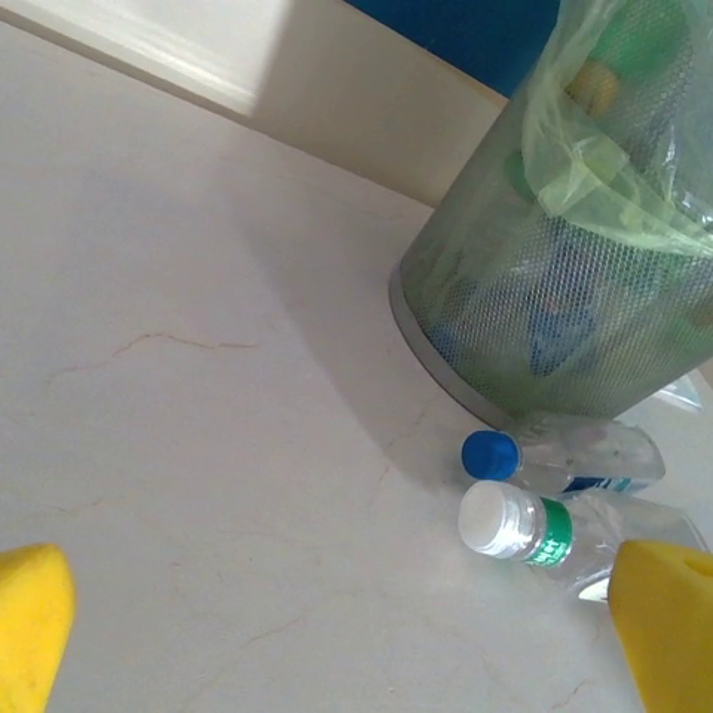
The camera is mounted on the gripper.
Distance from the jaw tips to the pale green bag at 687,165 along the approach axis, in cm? 22cm.
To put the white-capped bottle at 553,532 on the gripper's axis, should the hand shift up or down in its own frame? It's down in the gripper's frame.
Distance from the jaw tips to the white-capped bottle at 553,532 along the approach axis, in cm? 18cm.
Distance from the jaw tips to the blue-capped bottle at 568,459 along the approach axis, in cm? 23cm.
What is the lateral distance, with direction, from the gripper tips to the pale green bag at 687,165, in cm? 17cm to the right.
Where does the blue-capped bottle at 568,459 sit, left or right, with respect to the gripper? Right, no doubt.
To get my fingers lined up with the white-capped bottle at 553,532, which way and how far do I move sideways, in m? Maybe 0.12m to the right.
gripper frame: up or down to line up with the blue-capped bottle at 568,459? Move down.
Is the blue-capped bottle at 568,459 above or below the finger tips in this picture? The blue-capped bottle at 568,459 appears above the finger tips in the picture.
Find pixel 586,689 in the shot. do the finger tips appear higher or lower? The finger tips are higher in the shot.
